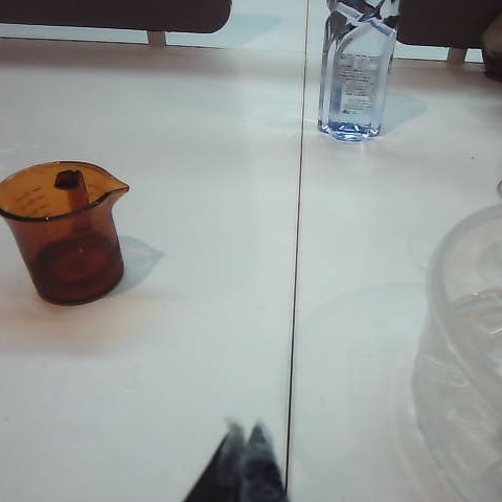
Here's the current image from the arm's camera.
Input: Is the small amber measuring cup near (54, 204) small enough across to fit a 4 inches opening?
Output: Yes.
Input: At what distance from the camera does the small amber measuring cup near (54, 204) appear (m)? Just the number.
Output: 0.270
